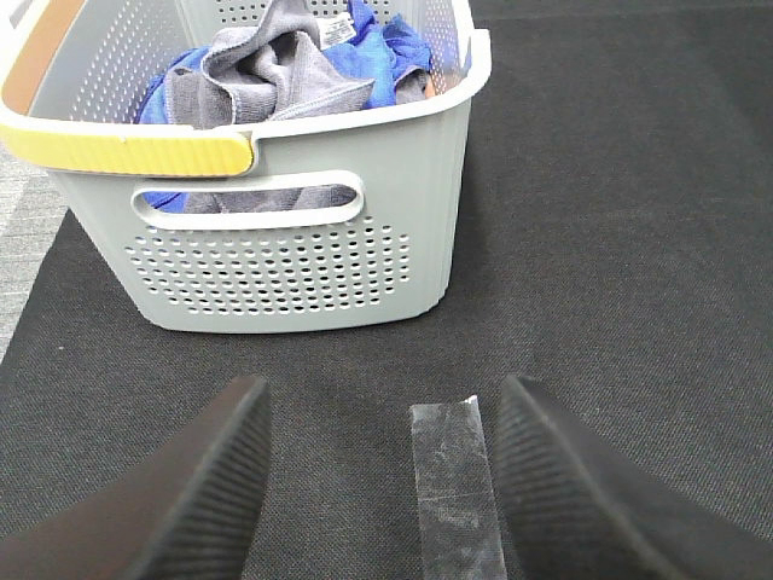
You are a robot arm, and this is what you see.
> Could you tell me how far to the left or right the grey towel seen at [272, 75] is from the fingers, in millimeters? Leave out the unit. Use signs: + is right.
-70
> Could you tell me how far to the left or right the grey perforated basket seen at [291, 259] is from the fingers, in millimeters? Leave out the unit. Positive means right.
-52
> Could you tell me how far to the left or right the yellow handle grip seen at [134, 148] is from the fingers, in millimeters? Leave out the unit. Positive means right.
-116
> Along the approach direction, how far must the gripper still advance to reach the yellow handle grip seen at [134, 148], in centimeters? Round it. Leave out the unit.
19
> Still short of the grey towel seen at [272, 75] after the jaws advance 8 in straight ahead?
Yes.
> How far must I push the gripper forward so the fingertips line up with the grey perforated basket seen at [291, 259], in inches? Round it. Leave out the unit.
9
